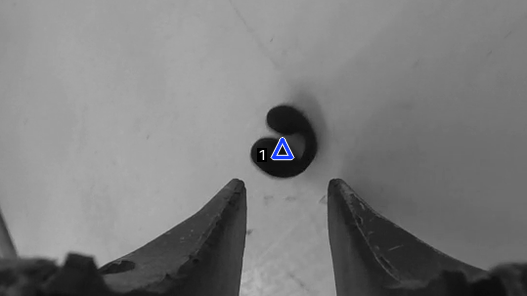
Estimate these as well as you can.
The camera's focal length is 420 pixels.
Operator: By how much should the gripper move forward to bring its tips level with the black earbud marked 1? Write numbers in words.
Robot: two centimetres
